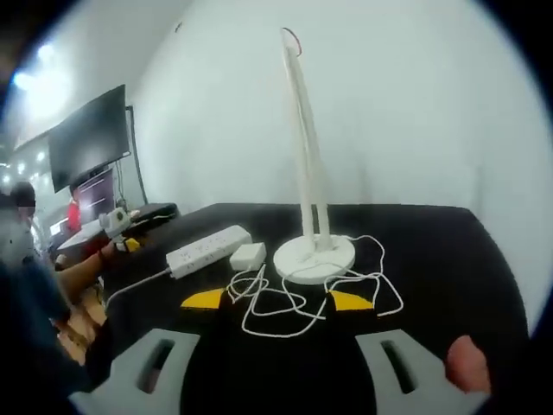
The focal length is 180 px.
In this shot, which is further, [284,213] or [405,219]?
[284,213]

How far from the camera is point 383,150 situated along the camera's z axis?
0.445 metres

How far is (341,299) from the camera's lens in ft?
0.306

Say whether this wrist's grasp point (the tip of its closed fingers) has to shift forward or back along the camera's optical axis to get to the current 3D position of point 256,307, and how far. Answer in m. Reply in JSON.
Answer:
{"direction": "forward", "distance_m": 0.096}

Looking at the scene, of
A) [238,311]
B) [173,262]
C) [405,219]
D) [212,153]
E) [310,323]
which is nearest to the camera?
[310,323]

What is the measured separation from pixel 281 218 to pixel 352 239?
262mm

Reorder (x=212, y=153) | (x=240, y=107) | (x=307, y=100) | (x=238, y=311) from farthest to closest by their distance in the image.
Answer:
(x=212, y=153) → (x=240, y=107) → (x=307, y=100) → (x=238, y=311)

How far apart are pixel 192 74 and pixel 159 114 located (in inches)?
25.85

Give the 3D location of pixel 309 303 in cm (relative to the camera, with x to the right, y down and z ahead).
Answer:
(4.2, 12.5, 21.5)

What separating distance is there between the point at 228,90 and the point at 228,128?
192 mm

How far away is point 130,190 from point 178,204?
4.694ft

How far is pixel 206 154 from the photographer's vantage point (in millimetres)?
948

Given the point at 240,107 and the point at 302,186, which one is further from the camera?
the point at 240,107

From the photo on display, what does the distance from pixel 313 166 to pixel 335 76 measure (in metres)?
0.399

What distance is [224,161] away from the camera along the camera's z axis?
87.3cm

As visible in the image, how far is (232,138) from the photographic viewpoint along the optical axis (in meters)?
0.789

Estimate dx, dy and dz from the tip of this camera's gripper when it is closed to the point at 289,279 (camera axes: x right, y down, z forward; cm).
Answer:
(0.8, 5.6, 14.2)

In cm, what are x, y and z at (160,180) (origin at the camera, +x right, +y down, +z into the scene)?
(-119.3, -28.7, 156.6)

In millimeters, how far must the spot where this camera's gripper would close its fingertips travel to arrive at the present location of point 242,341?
120

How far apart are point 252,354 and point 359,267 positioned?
0.204 m

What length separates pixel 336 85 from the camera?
451 millimetres

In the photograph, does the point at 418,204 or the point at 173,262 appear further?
the point at 418,204

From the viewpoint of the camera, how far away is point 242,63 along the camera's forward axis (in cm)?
60.9

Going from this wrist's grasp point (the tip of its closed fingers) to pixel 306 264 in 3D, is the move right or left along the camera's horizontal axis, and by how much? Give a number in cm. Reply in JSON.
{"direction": "right", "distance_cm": 3.5}

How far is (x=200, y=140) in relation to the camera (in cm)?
94.3

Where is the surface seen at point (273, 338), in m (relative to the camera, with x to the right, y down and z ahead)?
(-0.005, 0.148, 0.169)

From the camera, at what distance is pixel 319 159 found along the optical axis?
0.936ft
